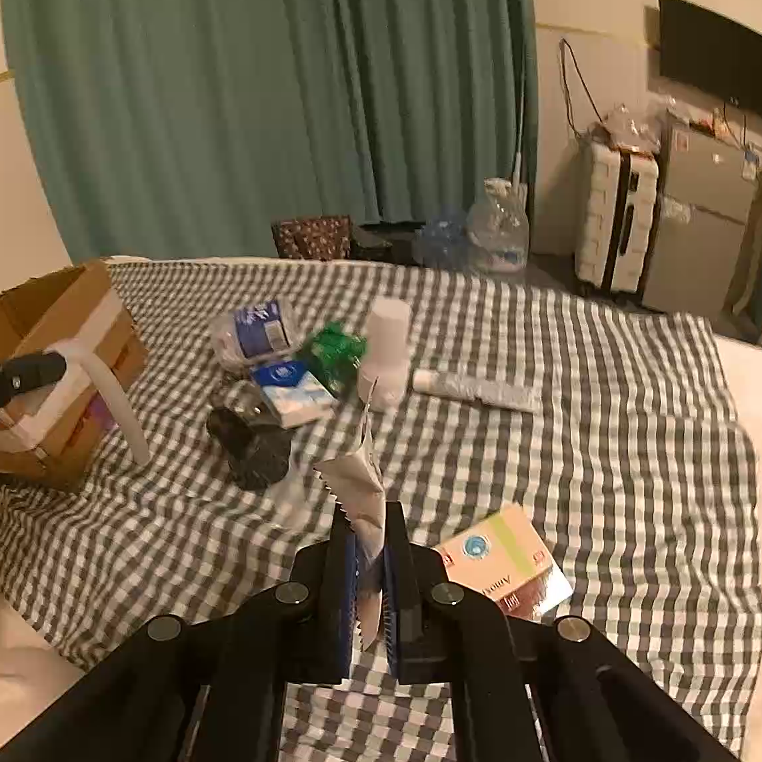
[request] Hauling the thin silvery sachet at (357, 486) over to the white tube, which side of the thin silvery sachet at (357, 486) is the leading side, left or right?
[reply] Right.
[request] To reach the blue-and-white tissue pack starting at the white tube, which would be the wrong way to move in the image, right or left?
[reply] Right.
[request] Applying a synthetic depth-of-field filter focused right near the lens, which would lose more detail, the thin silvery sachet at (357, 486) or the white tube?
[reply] The white tube.
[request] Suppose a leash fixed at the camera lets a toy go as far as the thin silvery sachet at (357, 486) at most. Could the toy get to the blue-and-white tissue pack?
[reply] No.
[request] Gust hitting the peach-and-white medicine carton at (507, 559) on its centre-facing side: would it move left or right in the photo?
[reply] Right.
